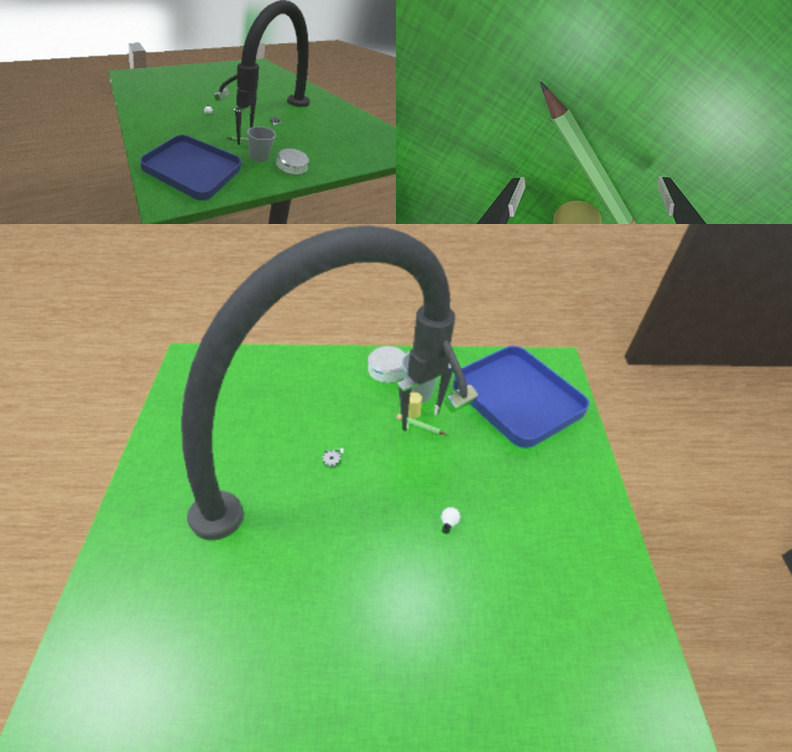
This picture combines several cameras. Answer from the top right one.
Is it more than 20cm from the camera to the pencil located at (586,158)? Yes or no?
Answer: No.
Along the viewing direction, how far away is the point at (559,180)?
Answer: 15.2cm.
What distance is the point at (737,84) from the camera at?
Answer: 13.4cm.
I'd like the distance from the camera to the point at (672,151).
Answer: 14.8cm.
